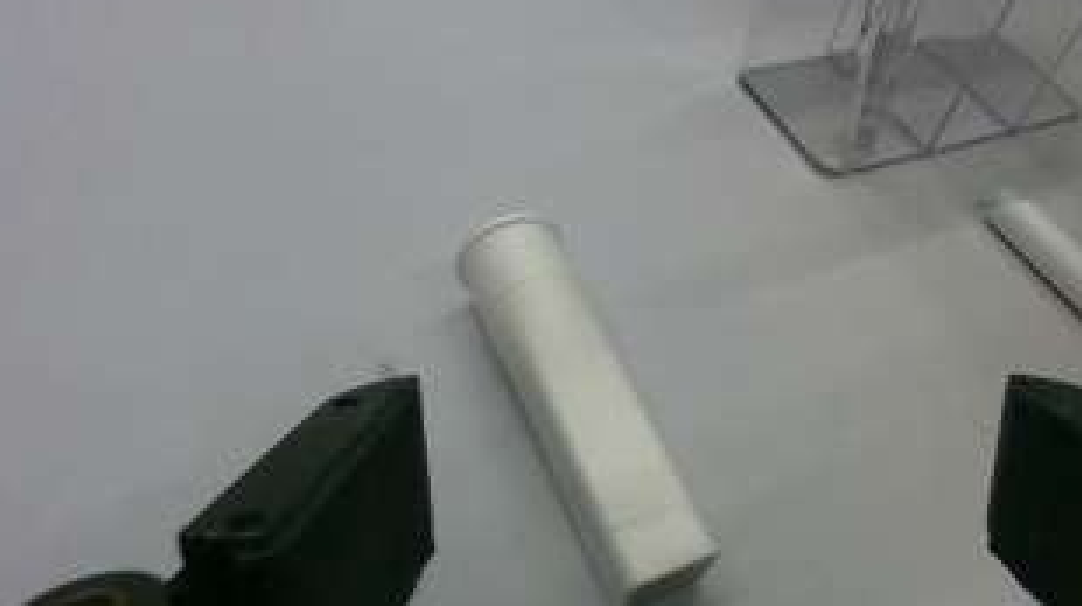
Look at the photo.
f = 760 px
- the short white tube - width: 2.3cm
